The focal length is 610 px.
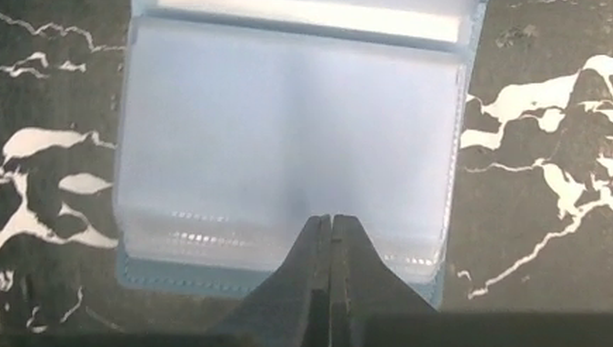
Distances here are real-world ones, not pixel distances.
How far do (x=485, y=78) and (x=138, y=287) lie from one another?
0.130 meters

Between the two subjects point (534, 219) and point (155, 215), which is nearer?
point (155, 215)

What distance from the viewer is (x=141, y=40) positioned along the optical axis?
0.170 m

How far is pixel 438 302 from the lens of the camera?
203 millimetres

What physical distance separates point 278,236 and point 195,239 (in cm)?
2.4

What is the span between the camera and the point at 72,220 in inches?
7.92

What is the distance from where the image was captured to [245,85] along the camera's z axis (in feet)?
0.560

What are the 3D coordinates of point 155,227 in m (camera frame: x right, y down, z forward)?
(-0.043, 0.015, 0.177)

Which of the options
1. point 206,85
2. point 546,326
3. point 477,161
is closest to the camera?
point 546,326

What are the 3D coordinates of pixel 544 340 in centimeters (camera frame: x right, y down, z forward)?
(1.3, 0.9, 3.3)

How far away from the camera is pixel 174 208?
174 mm

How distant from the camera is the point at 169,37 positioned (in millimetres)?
169

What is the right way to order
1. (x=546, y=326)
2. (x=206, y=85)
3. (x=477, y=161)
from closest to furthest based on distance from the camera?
(x=546, y=326) < (x=206, y=85) < (x=477, y=161)

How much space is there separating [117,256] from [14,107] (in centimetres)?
5.6

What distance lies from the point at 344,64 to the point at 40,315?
0.131 metres

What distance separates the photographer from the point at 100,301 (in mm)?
207

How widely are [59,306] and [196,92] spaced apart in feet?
0.300

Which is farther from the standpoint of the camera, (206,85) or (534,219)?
(534,219)

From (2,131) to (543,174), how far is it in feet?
0.568

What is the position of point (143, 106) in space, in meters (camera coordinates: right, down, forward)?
(-0.045, -0.019, 0.170)

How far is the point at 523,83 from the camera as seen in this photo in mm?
190

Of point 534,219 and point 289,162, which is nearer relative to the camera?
point 289,162

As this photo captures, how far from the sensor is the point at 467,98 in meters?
0.191
